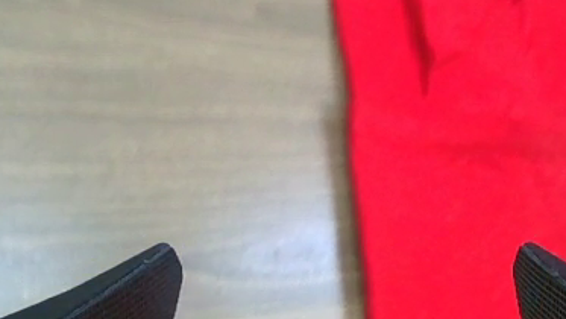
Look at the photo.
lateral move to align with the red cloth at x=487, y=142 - right by 9 cm
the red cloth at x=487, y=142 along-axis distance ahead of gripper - 20 cm
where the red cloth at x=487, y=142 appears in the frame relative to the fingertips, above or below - above
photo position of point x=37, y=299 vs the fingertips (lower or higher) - lower
